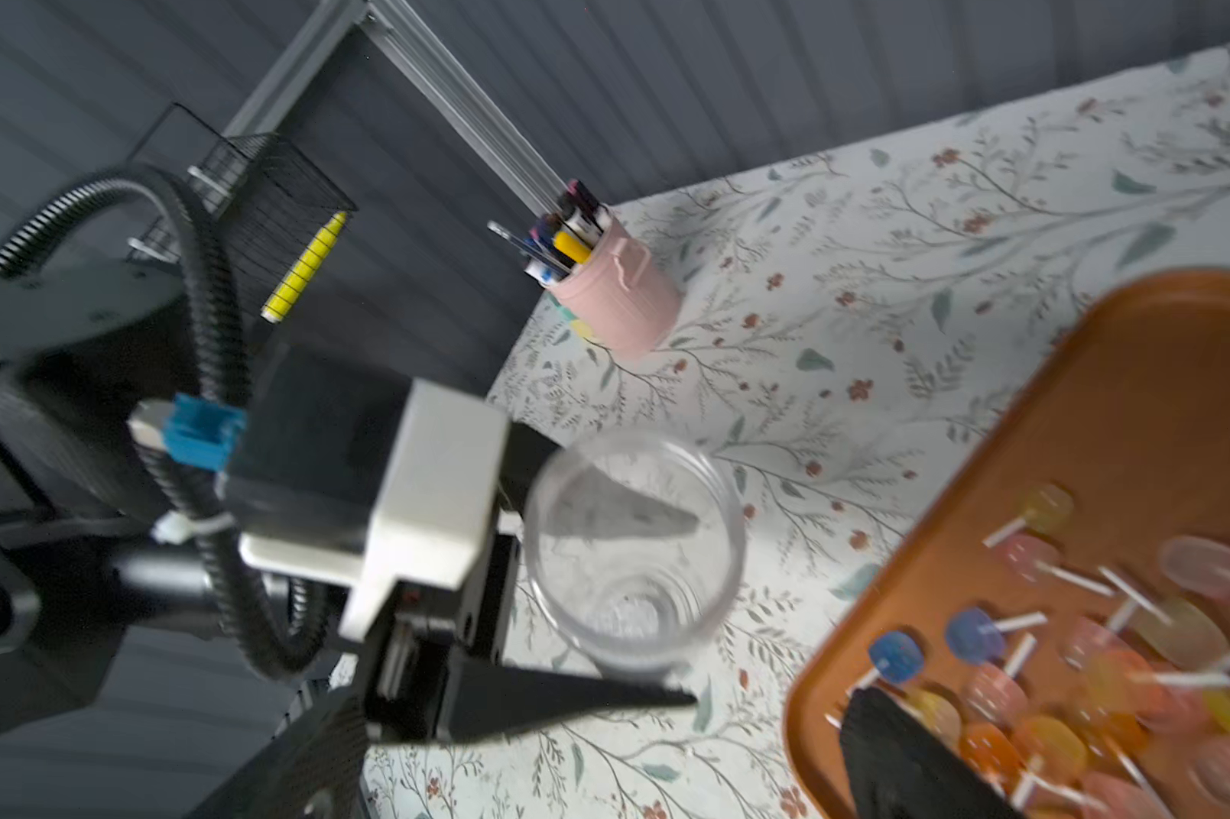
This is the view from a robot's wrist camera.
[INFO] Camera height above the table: 31.2 centimeters.
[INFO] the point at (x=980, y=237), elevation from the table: 0.0 centimeters.
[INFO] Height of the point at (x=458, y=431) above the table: 26.8 centimeters.
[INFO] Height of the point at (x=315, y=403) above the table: 29.1 centimeters.
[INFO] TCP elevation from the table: 23.0 centimeters.
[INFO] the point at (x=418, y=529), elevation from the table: 26.9 centimeters.
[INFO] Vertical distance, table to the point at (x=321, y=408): 29.0 centimeters.
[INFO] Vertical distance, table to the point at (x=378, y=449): 27.9 centimeters.
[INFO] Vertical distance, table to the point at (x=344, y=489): 28.2 centimeters.
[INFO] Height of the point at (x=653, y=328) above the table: 1.6 centimeters.
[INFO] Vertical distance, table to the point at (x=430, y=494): 26.9 centimeters.
